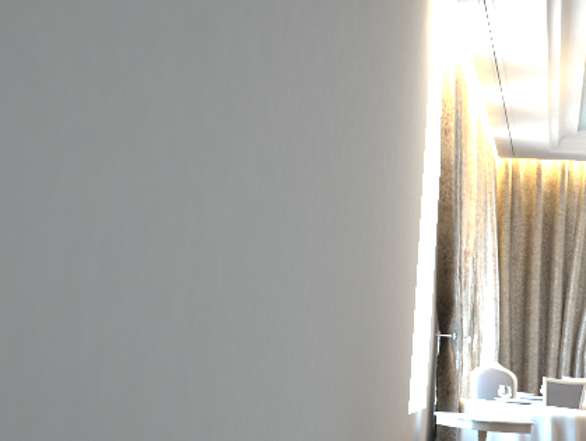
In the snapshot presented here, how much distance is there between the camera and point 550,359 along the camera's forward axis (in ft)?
57.6

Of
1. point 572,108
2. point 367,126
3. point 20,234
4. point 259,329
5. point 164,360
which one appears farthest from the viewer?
point 572,108

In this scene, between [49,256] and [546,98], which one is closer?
[49,256]

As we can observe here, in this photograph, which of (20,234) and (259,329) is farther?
(259,329)

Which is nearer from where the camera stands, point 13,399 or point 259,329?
point 13,399

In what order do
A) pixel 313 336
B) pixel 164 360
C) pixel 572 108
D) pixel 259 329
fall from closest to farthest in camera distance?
pixel 164 360 → pixel 259 329 → pixel 313 336 → pixel 572 108

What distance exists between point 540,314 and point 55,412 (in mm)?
15618

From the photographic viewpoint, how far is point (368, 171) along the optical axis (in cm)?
740

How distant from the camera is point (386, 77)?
313 inches

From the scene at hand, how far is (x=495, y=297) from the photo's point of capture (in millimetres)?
16443

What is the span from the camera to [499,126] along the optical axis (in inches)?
613

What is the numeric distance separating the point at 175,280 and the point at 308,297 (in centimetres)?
212

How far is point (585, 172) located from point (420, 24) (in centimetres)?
878

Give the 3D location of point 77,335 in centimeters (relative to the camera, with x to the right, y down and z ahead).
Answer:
(-51, 27, 292)

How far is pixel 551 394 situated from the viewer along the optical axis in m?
13.6

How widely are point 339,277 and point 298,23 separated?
1.76 metres

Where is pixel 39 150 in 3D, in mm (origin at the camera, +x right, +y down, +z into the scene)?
(-547, -151, 2643)

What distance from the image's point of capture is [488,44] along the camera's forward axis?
11.4m

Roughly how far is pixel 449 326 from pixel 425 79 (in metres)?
2.89

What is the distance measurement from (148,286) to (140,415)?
357 millimetres

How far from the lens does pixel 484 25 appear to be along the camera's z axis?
10818mm

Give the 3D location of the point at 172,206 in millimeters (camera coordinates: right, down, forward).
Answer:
(-352, -41, 3622)

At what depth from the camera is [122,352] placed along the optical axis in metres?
3.25
